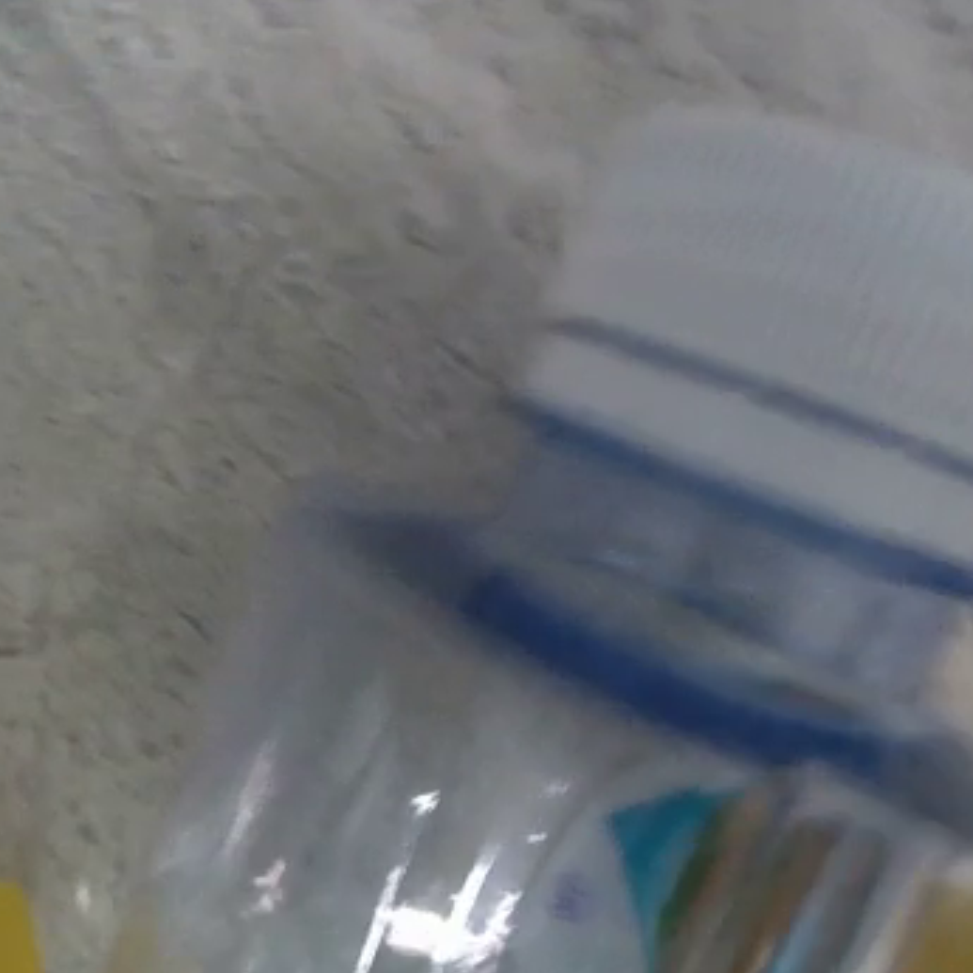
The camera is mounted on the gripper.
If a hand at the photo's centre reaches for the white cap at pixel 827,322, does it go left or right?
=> right
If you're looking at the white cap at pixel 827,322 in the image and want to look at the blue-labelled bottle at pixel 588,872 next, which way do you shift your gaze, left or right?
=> left
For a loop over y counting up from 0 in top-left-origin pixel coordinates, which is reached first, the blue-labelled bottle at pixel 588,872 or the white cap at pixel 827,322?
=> the white cap
